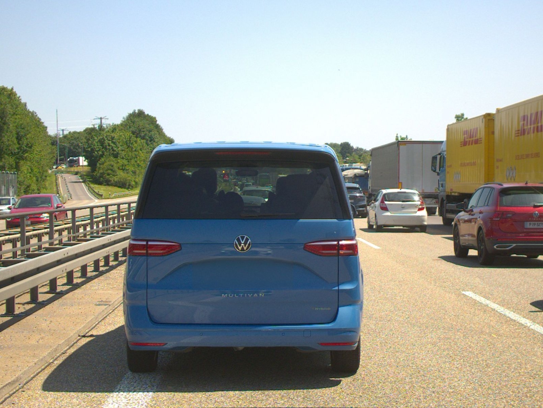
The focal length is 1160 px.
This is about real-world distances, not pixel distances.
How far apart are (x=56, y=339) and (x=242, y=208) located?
294 cm

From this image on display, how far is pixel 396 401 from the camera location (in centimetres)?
829

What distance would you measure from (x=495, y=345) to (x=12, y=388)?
4967 millimetres

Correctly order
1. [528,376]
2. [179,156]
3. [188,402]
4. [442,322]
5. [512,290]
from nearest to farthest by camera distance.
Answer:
[188,402], [179,156], [528,376], [442,322], [512,290]

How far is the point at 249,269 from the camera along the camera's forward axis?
28.9 ft

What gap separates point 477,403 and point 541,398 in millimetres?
549

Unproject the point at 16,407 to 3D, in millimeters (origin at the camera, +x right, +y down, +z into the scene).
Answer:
(-1777, 1406, 8108)

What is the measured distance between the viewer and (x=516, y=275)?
20.1 m

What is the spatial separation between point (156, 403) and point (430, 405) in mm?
1926

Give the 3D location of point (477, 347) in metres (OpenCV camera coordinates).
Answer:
(1.97, 1.36, 11.13)

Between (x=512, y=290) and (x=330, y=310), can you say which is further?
(x=512, y=290)

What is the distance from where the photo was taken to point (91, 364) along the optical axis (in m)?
10.1

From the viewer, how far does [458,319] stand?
1349 centimetres

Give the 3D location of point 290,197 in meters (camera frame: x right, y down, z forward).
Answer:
(0.15, -0.05, 8.81)

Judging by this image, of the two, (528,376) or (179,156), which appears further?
(528,376)

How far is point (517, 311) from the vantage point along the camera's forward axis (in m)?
14.4

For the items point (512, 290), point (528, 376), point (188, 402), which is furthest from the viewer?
point (512, 290)

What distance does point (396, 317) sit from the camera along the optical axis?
13.7 m

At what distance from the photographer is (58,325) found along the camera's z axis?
1213 cm

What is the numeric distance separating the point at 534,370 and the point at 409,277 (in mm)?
9603

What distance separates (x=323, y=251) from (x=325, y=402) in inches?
45.5

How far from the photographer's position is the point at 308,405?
813cm

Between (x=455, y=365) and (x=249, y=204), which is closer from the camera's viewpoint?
(x=249, y=204)
